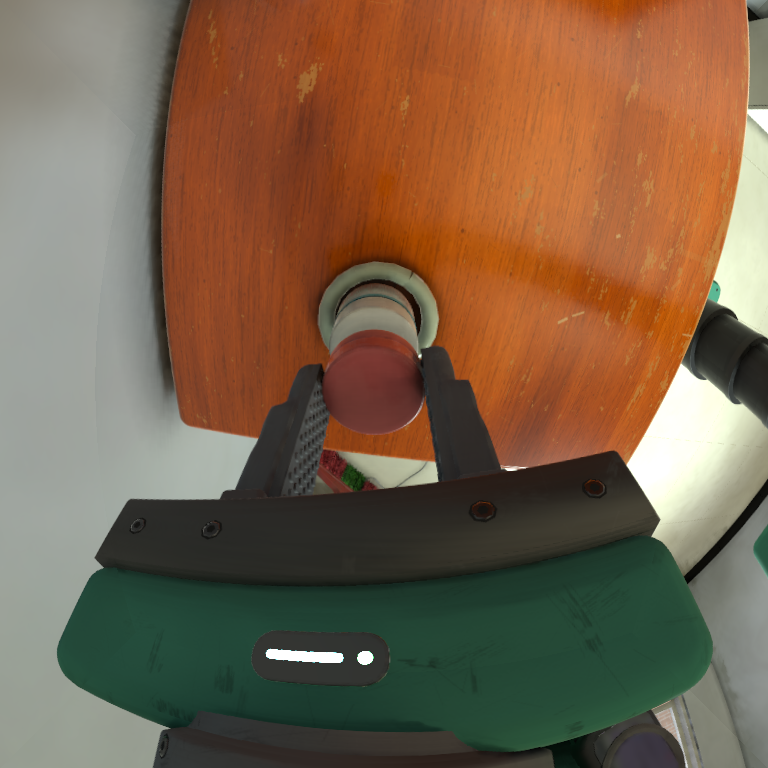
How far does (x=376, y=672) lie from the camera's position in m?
0.036

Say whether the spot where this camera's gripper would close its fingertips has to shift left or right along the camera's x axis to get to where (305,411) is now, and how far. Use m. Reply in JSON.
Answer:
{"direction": "left", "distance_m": 0.022}

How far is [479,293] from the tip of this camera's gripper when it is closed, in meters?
0.099

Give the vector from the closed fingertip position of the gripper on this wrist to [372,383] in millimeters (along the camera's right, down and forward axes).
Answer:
(0, 3, -15)

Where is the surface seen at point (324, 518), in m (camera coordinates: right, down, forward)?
(-0.011, 0.024, 0.062)

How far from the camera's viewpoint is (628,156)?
0.160 meters

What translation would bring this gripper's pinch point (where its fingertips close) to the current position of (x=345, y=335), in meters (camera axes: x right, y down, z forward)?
(-0.015, -0.020, 0.023)

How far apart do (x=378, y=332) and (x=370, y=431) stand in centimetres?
4.0

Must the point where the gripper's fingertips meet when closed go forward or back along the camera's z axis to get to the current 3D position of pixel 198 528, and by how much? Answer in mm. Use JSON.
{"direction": "back", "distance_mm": 90}

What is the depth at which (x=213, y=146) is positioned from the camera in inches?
6.46

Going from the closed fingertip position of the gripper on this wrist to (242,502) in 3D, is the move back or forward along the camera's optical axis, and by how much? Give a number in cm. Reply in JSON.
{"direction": "back", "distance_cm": 8.5}

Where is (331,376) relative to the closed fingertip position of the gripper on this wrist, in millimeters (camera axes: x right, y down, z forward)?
(-16, 0, -16)

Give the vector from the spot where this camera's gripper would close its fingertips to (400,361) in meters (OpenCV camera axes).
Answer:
(0.010, -0.005, -0.020)

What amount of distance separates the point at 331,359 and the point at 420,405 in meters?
0.039

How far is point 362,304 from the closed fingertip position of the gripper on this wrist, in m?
0.041

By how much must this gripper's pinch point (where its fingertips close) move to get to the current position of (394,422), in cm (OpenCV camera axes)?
(0.8, 1.9, -0.6)

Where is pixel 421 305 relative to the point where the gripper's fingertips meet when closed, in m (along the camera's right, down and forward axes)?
(0.025, -0.042, 0.054)

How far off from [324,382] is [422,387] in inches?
1.46

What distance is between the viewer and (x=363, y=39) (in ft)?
0.444

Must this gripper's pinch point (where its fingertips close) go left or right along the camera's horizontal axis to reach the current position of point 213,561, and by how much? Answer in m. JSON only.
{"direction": "left", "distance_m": 0.026}
